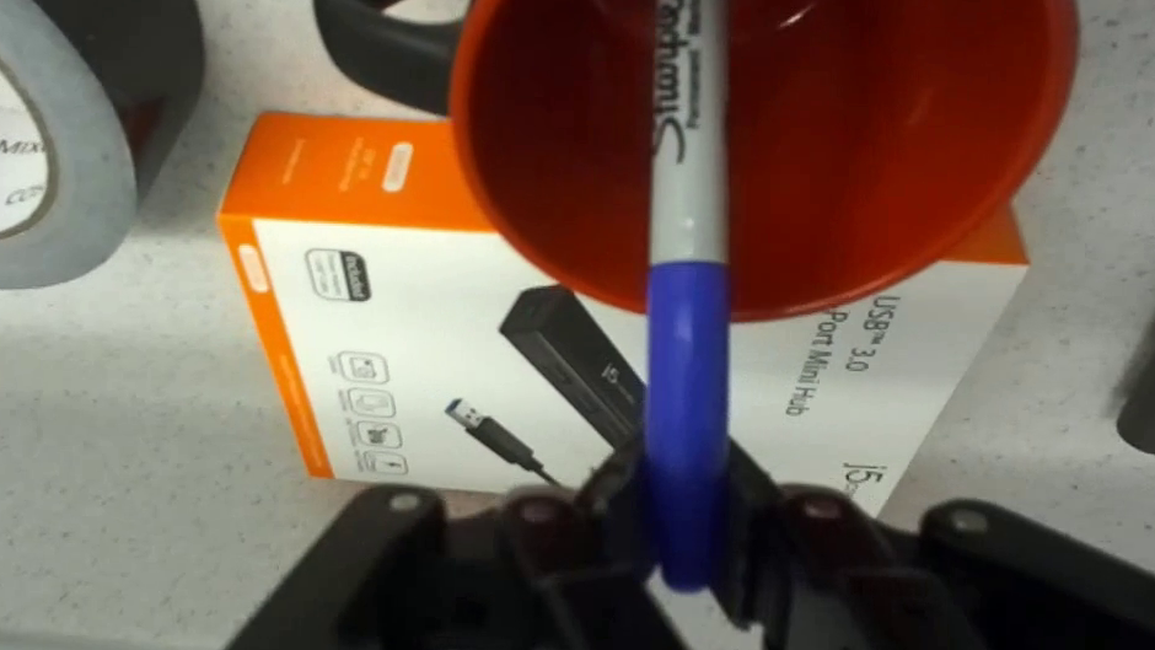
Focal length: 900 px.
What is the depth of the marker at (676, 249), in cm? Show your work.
Actual span ~ 1.3 cm
Edge pixels: (649, 249), (726, 250)
Span in pixels = sqrt((726 - 649)**2 + (250 - 249)**2) = 77 px
Depth = focal length * actual span / span in pixels = 900 * 1.3 / 77 = 15.2 cm
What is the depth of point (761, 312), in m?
0.17
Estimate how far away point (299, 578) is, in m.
0.11
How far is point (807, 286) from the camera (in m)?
0.17
